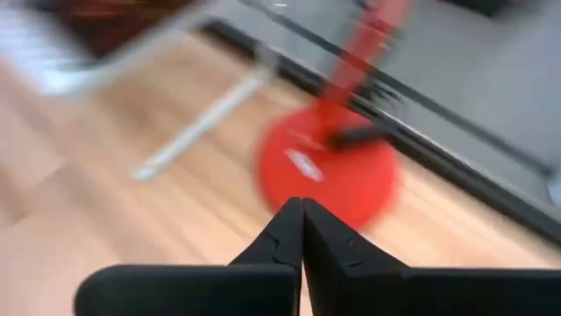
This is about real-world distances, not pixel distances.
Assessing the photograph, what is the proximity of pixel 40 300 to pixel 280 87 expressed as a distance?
0.323 metres

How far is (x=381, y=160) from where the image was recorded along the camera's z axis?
11.26 inches

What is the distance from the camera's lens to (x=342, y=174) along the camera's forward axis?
0.276 m

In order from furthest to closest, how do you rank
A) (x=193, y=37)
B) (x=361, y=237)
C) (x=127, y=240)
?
(x=193, y=37)
(x=127, y=240)
(x=361, y=237)

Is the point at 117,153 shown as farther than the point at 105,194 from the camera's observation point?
Yes

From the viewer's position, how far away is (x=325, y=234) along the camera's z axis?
7.4 cm

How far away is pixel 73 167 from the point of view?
30.2 centimetres

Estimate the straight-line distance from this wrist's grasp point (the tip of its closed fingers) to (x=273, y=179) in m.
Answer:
0.165

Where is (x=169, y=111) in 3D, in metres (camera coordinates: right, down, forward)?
(-0.131, -0.059, 0.343)

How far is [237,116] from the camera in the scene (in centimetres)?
34.3

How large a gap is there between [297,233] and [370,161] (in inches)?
8.94

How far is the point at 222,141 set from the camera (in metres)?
0.324

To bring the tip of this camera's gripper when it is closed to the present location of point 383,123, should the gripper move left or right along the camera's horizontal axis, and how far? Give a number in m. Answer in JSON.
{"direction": "right", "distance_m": 0.095}

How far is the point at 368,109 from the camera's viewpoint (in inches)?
13.37

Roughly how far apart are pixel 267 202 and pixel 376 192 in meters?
0.105

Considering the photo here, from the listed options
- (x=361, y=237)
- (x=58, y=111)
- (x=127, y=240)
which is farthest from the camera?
(x=58, y=111)

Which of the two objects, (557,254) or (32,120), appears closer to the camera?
(557,254)

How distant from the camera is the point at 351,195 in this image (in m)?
0.266

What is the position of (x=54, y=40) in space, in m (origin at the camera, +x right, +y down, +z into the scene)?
(-0.157, -0.084, 0.198)

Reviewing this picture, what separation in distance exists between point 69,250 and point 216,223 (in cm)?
13.5

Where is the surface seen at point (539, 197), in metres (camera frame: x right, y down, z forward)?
(0.273, 0.038, 0.294)

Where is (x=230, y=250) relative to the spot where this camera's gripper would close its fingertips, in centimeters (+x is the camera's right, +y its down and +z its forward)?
(-5.5, 6.6, 15.7)

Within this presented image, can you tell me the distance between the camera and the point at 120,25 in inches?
6.92

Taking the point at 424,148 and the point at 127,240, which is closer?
the point at 127,240

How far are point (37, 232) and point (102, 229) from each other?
60 millimetres

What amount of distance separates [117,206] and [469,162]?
0.372 metres

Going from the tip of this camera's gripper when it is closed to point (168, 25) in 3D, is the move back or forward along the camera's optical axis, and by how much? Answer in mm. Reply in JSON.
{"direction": "forward", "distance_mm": 94}
